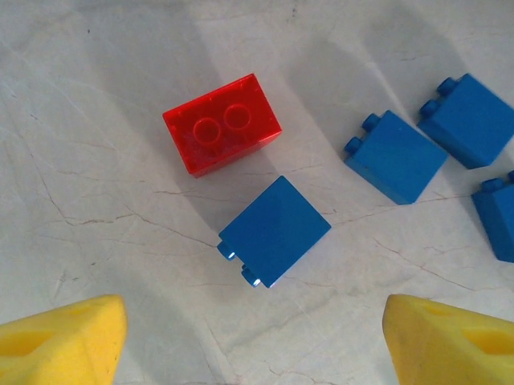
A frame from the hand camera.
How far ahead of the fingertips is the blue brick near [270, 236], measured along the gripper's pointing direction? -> about 4.5 centimeters
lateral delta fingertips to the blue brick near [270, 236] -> right: 0.7 centimeters
